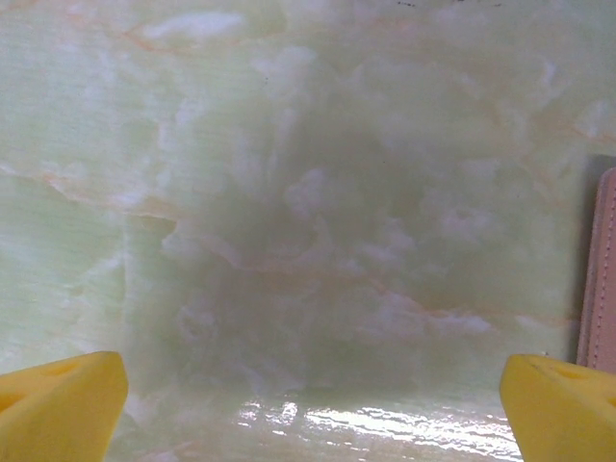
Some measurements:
Compare the point at (71, 363) with the point at (57, 171): which one is closer to the camera?
Answer: the point at (71, 363)
Can you tell how far the point at (91, 89) is from the camera?
Answer: 11.6 cm
In the actual world, the point at (48, 114) is how far from the point at (57, 171)?
Answer: 1.8 cm
Give me the range from the camera to the point at (257, 92).
Answer: 11.7 cm
In the actual world, the point at (91, 89) is how far from the point at (144, 237)?
Answer: 4.9 cm
